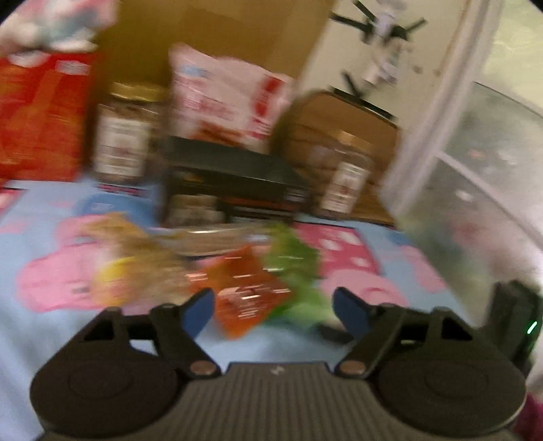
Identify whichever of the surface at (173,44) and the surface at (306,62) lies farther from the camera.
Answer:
surface at (306,62)
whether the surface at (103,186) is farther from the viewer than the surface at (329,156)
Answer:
No.
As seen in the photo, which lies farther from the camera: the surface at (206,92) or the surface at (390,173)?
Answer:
surface at (390,173)
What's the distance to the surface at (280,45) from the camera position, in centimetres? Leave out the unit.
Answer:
38.7
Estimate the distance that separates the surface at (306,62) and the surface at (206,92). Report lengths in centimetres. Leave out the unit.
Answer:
22.2
